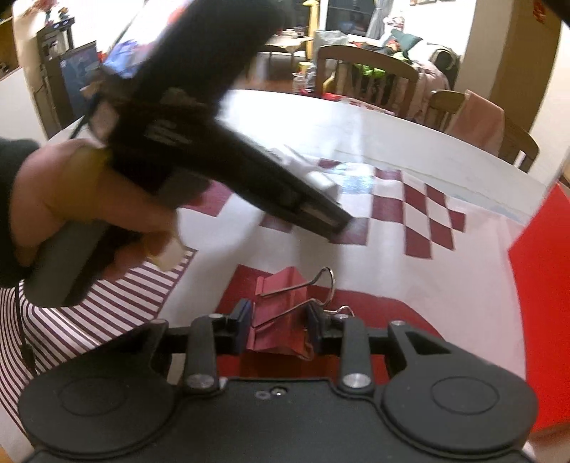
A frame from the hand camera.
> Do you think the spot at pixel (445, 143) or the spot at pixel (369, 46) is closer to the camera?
The spot at pixel (445, 143).
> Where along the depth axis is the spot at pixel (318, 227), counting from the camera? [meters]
0.133 m.
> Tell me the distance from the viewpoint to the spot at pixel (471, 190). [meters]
0.289 m.
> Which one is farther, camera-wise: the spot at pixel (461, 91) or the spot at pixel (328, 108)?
The spot at pixel (461, 91).
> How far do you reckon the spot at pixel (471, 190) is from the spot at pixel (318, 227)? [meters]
0.295 m.
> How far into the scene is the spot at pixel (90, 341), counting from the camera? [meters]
0.150 m.
